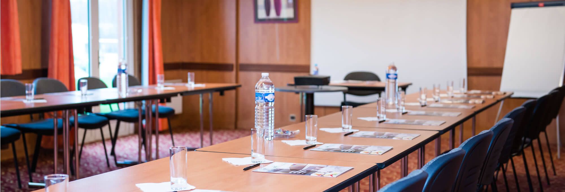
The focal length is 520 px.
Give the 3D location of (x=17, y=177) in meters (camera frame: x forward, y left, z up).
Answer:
(4.33, 2.20, -0.67)

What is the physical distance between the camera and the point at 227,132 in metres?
7.43

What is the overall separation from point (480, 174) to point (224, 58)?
5737 millimetres

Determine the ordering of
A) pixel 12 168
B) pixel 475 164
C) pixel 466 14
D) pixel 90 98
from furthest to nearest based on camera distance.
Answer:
1. pixel 466 14
2. pixel 12 168
3. pixel 90 98
4. pixel 475 164

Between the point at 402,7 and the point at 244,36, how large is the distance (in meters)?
2.31

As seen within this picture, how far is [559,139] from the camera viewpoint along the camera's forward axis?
5.87 metres

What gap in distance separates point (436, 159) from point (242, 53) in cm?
651

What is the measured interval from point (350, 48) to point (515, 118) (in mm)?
4509

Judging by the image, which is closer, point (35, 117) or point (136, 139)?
point (35, 117)

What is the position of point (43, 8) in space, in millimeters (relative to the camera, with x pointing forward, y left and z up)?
(5477, 2499, 913)

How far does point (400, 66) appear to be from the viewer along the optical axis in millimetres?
7027

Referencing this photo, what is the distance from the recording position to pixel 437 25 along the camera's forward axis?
22.1ft

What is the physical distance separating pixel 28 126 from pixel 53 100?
0.62 m

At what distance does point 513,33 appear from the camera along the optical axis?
249 inches

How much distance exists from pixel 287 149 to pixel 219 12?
577cm

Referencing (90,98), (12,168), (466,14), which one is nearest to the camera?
(90,98)

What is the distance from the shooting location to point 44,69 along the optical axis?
5.54 m

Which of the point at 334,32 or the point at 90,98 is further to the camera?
the point at 334,32

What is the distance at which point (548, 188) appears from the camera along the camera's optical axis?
4348 millimetres

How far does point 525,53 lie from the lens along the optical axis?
20.6 ft

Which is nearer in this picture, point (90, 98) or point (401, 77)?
point (90, 98)

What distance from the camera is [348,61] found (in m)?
7.29

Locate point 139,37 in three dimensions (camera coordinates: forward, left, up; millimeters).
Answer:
(7043, 1927, 782)
